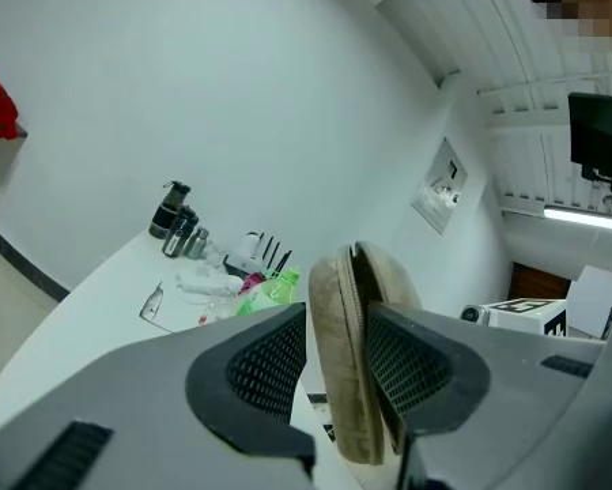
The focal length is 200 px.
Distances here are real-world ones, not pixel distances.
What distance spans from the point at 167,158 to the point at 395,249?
4.404 ft

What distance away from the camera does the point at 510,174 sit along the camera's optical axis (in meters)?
1.708

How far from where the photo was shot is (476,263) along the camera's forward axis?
2.247 m

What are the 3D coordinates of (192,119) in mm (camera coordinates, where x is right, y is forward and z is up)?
(-561, 815, 567)

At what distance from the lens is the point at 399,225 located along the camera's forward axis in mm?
1171

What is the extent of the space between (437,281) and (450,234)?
0.403 meters

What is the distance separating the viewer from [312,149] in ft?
3.437

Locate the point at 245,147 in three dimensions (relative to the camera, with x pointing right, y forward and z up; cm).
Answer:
(-31.4, 94.3, 47.2)

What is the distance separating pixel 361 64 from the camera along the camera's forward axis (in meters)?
0.945

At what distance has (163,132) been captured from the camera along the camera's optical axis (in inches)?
31.33

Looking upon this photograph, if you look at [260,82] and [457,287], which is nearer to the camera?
[260,82]

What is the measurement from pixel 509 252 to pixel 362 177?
3.877 m

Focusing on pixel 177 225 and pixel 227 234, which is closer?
pixel 177 225

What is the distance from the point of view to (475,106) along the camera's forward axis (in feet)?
3.737

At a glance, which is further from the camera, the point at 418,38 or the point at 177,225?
the point at 418,38

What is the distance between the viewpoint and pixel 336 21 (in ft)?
2.603

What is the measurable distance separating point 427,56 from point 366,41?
67.0cm
